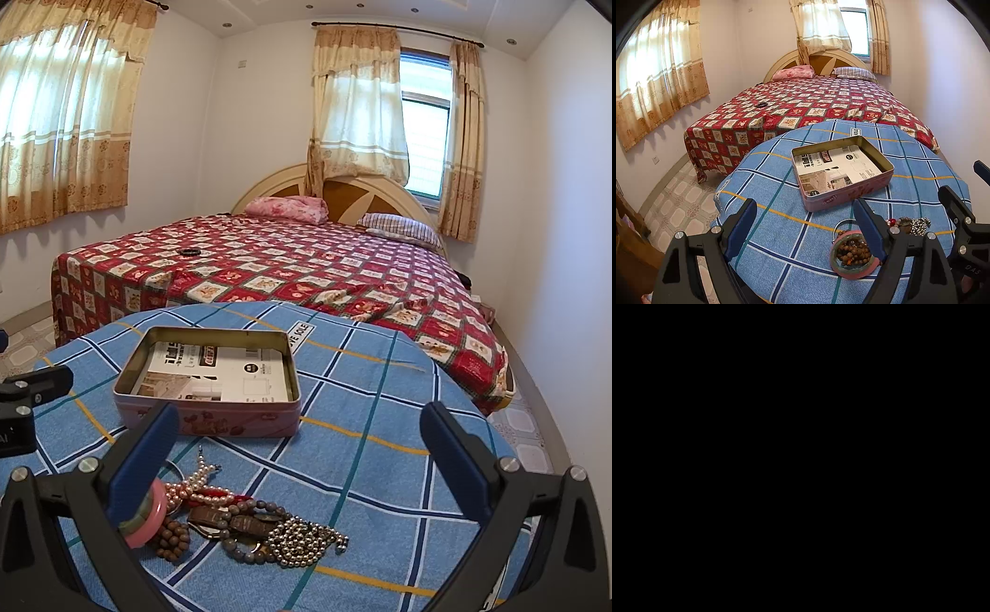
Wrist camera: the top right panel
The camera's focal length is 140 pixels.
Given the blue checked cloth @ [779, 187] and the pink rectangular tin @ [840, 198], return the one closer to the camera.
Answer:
pink rectangular tin
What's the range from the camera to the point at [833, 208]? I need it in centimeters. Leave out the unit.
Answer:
26.0
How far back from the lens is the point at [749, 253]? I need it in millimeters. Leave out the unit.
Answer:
181
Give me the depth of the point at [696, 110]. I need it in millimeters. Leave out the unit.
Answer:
1521
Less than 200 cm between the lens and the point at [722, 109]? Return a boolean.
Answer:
true
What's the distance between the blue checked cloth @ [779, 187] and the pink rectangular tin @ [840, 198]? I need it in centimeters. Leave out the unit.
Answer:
13.1
